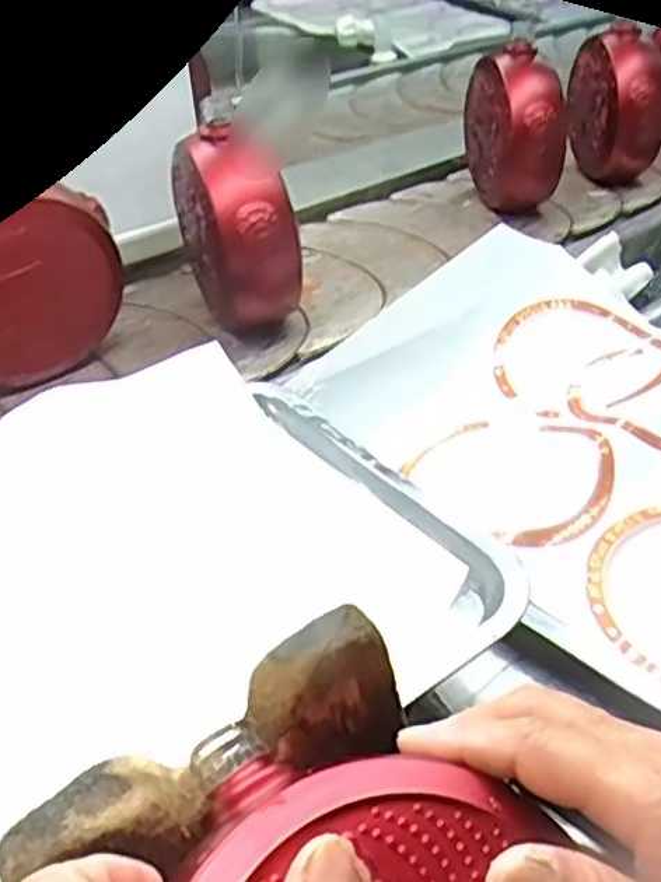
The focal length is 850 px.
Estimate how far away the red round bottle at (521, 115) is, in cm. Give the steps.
Endpoints: (515, 38), (515, 214)
True size ≈ 16.8 cm
Size in the image = 214 − 38 = 176 px
Depth = focal length × true size ÷ size in the image = 850 × 16.8 ÷ 176 = 81.1 cm
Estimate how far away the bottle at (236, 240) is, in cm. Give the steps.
Endpoints: (207, 125), (265, 327)
True size ≈ 15.3 cm
Size in the image = √((265 − 207)² + (327 − 125)²) = 210 px
Depth = focal length × true size ÷ size in the image = 850 × 15.3 ÷ 210 = 61.9 cm
